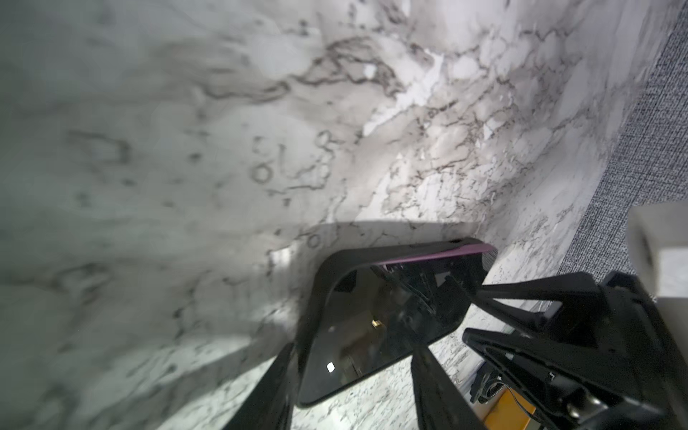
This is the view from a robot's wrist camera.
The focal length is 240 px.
Q1. Tell me the gap between the fingertips and the marble.
A1. 8 cm

